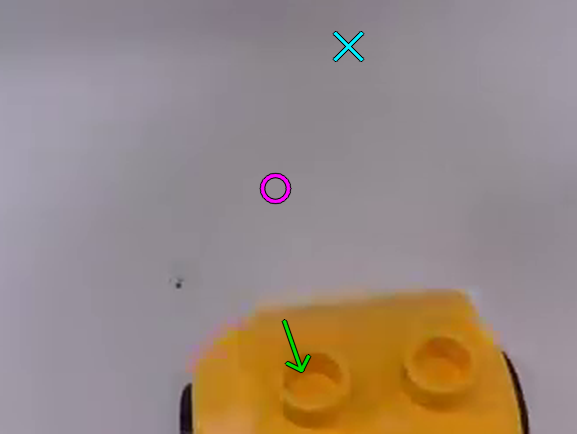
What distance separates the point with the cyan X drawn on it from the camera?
24.4 cm
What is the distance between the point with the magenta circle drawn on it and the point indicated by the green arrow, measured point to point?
11.2 cm
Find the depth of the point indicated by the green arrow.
8.9 cm
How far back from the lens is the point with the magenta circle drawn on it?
19.7 cm
